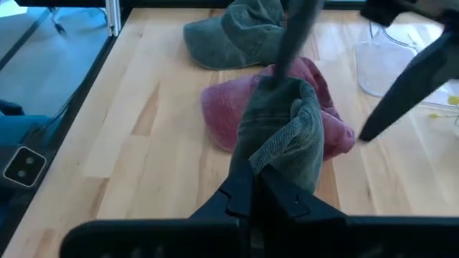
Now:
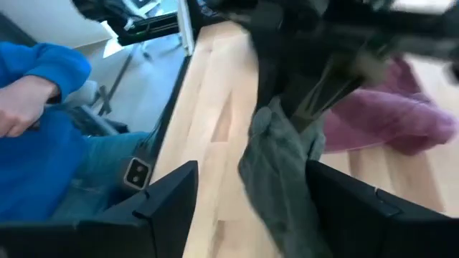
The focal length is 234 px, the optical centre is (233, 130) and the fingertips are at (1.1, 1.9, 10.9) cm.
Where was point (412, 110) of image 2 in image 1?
[326, 122]
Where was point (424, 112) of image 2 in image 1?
[335, 125]
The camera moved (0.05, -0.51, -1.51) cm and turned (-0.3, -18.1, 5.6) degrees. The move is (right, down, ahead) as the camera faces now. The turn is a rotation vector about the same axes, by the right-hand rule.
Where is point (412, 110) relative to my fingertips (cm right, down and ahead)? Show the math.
Same point in image 1: (326, 122)
Lens distortion: small, but the parallax is too slight for a reliable depth
Depth ≈ 25.2 cm
Right of the camera = (x − centre x) × depth / focal length = (412 − 233) × 25.2 / 234 = 19.3 cm
Down from the camera = (y − centre y) × depth / focal length = (110 − 130) × 25.2 / 234 = -2.2 cm
From the fingertips = (right, down, depth) − fingertips = (19.3, -2.2, 25.2) − (1.1, 1.9, 10.9) = (18.2, -4.1, 14.3) cm
Between the fingers? no
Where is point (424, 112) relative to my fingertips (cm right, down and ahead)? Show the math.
Same point in image 1: (335, 125)
Lens distortion: small, but the parallax is too slight for a reliable depth
Depth ≈ 24.8 cm
Right of the camera ≈ 20.5 cm
Down from the camera ≈ -1.9 cm
From the fingertips = (right, down, depth) − fingertips = (20.5, -1.9, 24.8) − (1.1, 1.9, 10.9) = (19.4, -3.8, 13.9) cm
Between the fingers? no
